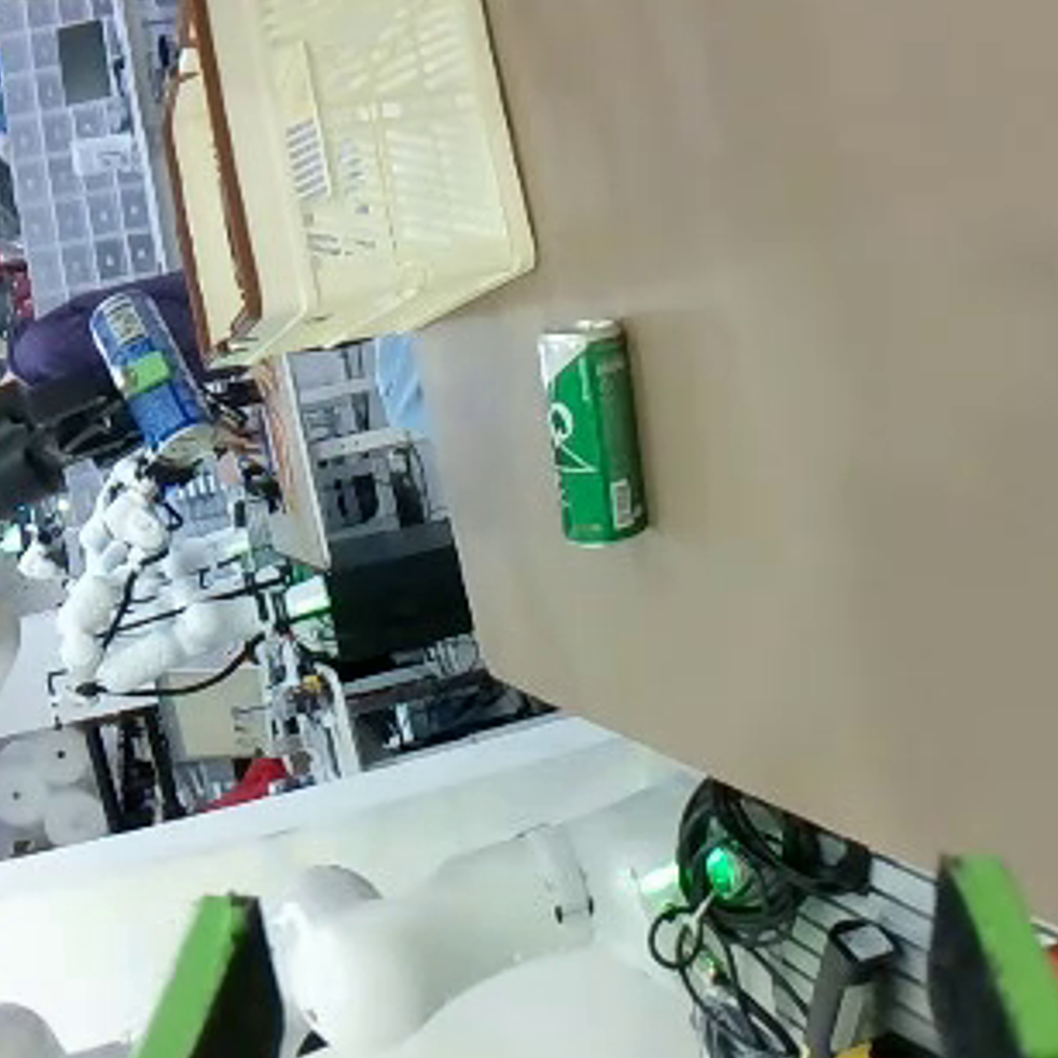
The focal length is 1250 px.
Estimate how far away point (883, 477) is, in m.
0.501
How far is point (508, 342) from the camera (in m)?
0.934
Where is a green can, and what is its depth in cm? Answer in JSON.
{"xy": [584, 435], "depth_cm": 72.7}
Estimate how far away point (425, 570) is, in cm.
334.4
